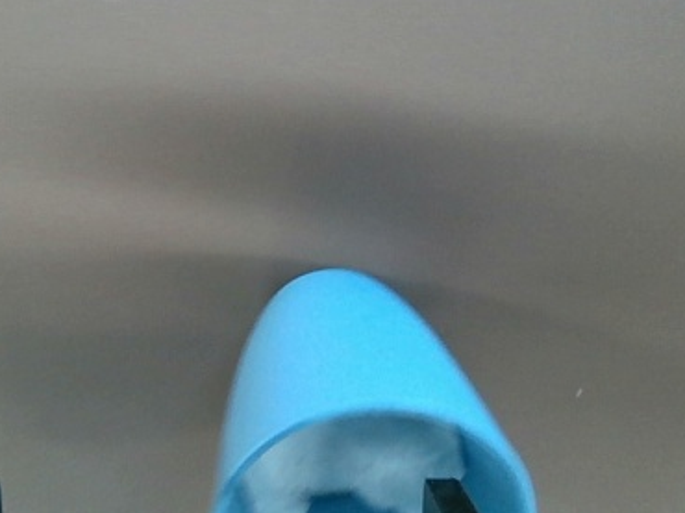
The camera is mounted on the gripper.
[request] From where the camera sits, does the spot at pixel (541, 100) lie nearer than the cup near (350, 384)?
[reply] No.
[request] So how far away from us is the spot at pixel (243, 102) in this picture? Round it.
[reply] Estimated at 10 inches.
[request] How far off is the spot at pixel (60, 17) from whoever took this picture? Round it.
[reply] Roughly 9 inches from the viewpoint.
[request] Estimate the distance between the camera and the spot at pixel (132, 54). Round it.
[reply] 9 inches or so.
